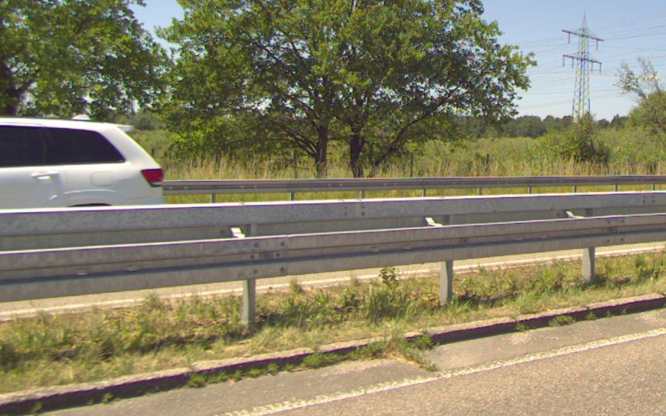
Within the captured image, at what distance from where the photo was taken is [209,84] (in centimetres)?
2415

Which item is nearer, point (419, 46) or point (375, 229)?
point (375, 229)

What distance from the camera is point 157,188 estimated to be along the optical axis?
782 centimetres

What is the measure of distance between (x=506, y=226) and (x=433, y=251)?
2.92ft

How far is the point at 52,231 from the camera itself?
17.1 ft

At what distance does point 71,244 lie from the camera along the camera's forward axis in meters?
4.65

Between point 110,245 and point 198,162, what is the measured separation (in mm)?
3373

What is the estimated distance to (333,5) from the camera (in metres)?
22.5

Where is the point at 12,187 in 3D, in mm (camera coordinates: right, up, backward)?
(-3219, 213, -7139)

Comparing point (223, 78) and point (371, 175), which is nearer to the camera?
point (371, 175)

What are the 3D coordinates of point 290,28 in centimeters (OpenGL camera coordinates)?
(-177, 718, -2830)

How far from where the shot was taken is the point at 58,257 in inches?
181

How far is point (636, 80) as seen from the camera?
46.4 metres

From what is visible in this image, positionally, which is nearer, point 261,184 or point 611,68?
point 261,184

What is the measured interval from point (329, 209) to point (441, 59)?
66.3ft

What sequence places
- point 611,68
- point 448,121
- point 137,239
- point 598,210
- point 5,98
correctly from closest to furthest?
point 137,239, point 598,210, point 5,98, point 448,121, point 611,68

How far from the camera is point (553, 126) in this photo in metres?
36.6

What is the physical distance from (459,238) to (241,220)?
6.61 ft

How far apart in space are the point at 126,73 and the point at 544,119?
2283 centimetres

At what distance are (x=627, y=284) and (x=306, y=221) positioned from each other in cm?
323

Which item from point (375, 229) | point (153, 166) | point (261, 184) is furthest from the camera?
point (261, 184)

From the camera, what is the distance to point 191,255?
513 centimetres

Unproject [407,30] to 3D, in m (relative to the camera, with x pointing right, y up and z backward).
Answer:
(2.54, 5.75, -22.73)
